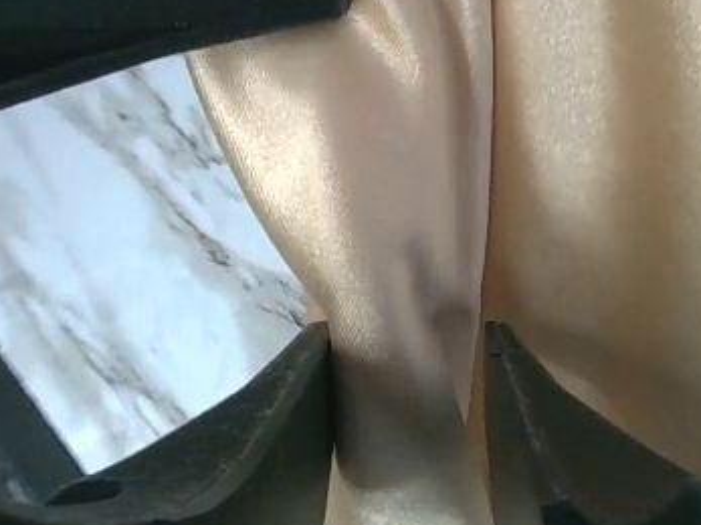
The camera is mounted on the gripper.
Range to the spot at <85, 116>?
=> 23.1 centimeters.
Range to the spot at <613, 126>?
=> 12.3 centimeters.
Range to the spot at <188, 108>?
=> 19.8 centimeters.
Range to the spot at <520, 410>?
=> 9.9 centimeters.
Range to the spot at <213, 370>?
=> 23.9 centimeters.
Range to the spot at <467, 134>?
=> 13.2 centimeters.
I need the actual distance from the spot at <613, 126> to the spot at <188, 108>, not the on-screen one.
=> 11.1 centimeters.
